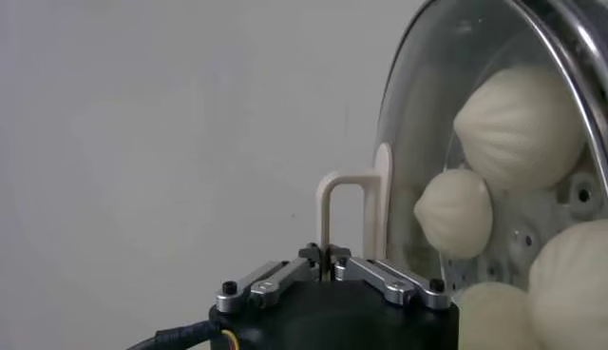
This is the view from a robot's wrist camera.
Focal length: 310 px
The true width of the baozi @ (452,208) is 5.8 cm.
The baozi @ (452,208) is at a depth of 25.3 cm.
